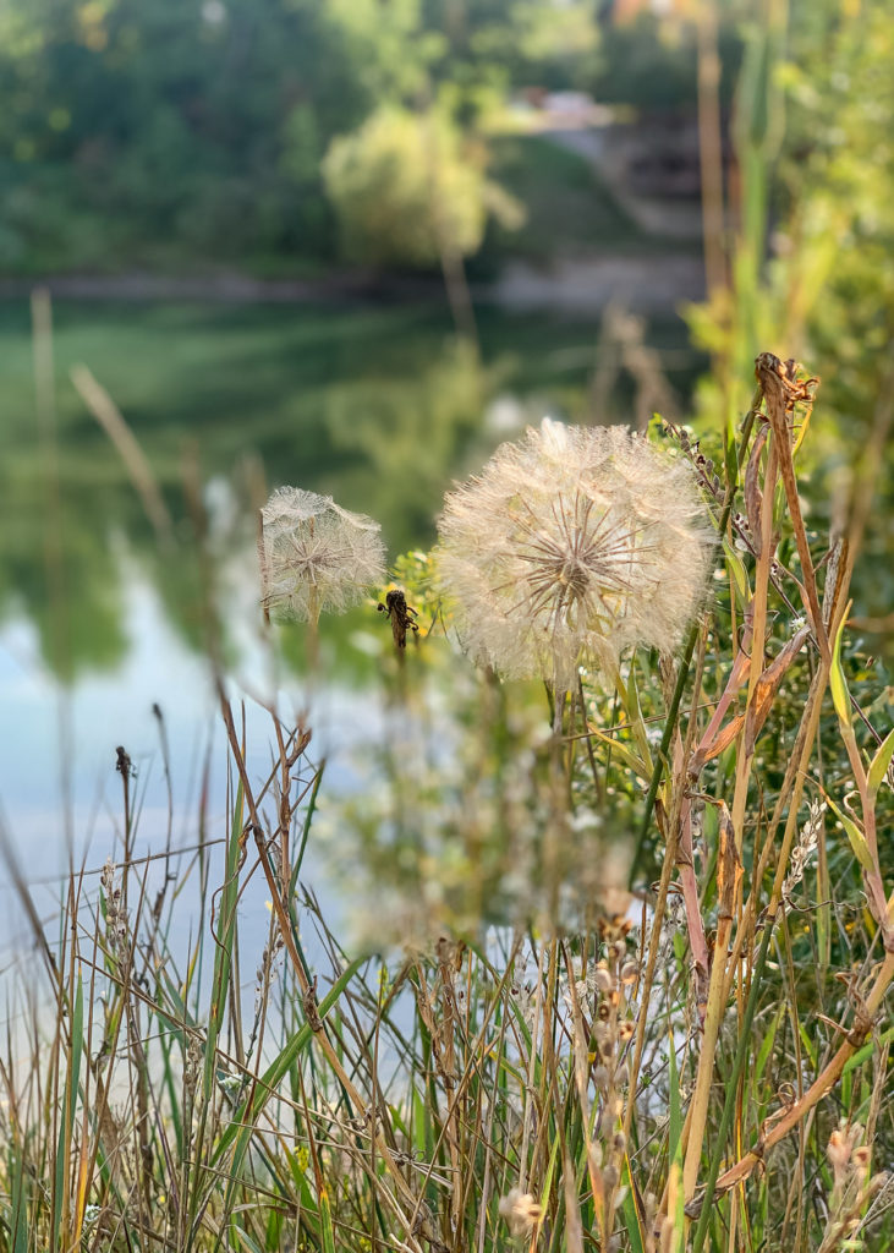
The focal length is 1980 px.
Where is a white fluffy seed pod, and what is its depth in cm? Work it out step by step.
Pixel: (574, 552)
Edge pixels: (454, 602), (698, 499)
Apparent span = √((698 - 454)² + (602 - 499)²) = 265 px
Physical span ≈ 8.8 cm
Distance from the camera = focal length · physical span / apparent span = 1980 · 8.8 / 265 = 65.8 cm
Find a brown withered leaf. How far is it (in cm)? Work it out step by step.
Pixel: (753, 709)
Edge pixels: (696, 777), (809, 628)
Apparent span = √((809 - 696)² + (777 - 628)²) = 187 px
Physical span ≈ 5.7 cm
Distance from the camera = focal length · physical span / apparent span = 1980 · 5.7 / 187 = 60.4 cm
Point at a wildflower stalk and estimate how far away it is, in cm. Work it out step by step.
Pixel: (733, 851)
Edge pixels: (689, 1196), (771, 437)
Apparent span = √((771 - 689)² + (1196 - 437)²) = 763 px
Physical span ≈ 23.5 cm
Distance from the camera = focal length · physical span / apparent span = 1980 · 23.5 / 763 = 61.0 cm
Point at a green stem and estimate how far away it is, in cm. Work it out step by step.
Pixel: (685, 662)
Edge pixels: (629, 884), (756, 392)
Apparent span = √((756 - 629)² + (884 - 392)²) = 508 px
Physical span ≈ 16.5 cm
Distance from the camera = focal length · physical span / apparent span = 1980 · 16.5 / 508 = 64.3 cm
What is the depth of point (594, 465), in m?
0.67
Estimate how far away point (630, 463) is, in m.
0.67
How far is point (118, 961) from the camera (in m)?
0.73
